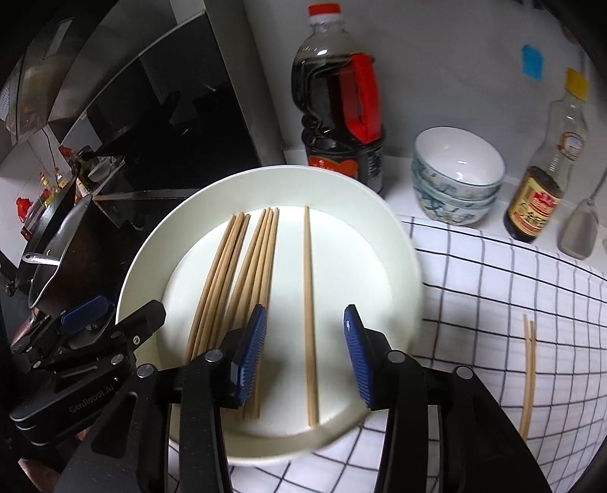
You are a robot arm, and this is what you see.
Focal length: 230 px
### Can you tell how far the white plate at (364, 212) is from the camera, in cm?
22.3 centimetres

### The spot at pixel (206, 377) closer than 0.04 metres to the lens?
no

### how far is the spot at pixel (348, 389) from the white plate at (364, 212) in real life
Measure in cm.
16.4 centimetres

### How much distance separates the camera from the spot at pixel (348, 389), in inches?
6.6 inches

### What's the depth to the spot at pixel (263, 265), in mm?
247 millimetres

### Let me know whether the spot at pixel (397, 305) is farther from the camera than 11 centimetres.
yes

